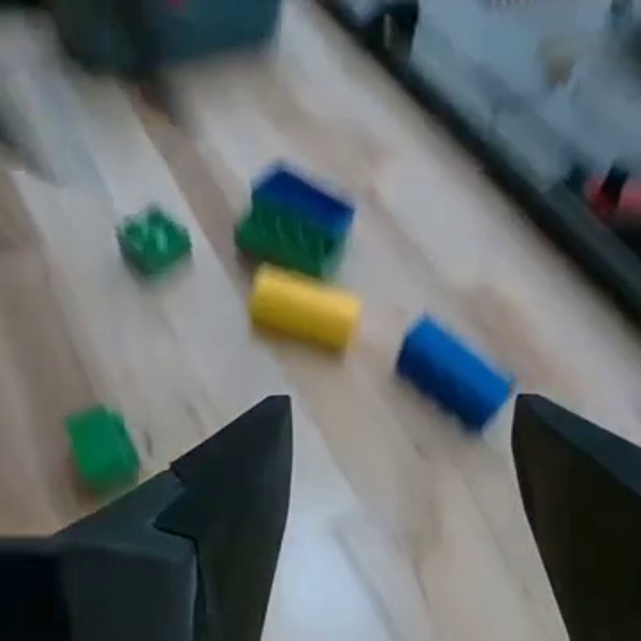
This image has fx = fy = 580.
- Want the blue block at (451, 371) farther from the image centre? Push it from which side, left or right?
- left
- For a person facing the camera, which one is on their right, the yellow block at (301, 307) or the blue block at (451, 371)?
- the yellow block
